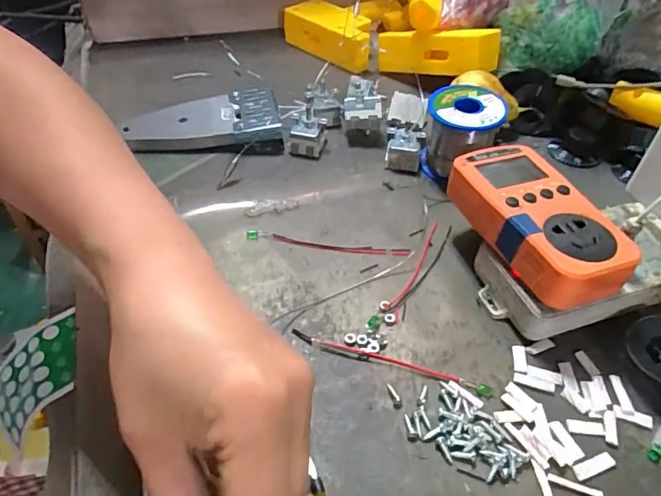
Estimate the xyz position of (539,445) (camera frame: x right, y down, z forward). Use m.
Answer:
(0.113, 0.107, 0.258)

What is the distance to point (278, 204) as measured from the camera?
399 millimetres

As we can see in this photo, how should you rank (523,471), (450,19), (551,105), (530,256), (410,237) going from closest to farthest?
(523,471)
(530,256)
(410,237)
(551,105)
(450,19)

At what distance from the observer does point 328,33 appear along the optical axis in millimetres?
579

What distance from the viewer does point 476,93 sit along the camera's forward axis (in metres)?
0.415

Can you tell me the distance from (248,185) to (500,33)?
1.064 feet

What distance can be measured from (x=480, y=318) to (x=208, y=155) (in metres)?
0.278

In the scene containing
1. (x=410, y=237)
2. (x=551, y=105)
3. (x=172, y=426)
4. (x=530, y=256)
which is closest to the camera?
(x=172, y=426)

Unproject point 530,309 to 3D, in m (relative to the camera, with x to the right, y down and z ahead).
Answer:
(0.125, 0.038, 0.297)

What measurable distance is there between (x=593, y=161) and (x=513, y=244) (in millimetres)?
214

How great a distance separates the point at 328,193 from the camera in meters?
0.412

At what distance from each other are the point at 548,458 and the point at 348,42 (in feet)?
1.468

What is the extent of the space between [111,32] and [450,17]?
410 millimetres

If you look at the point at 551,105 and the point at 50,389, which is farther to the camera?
the point at 551,105

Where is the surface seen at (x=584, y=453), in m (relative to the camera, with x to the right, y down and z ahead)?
(0.139, 0.112, 0.260)

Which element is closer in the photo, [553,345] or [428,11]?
[553,345]

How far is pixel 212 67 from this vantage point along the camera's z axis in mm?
570

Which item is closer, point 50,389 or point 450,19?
point 50,389

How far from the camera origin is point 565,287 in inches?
10.77

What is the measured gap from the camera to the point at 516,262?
0.304 metres

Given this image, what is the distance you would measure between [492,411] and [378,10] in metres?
0.556

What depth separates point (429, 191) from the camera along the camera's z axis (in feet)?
1.372

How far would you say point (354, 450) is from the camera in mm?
260
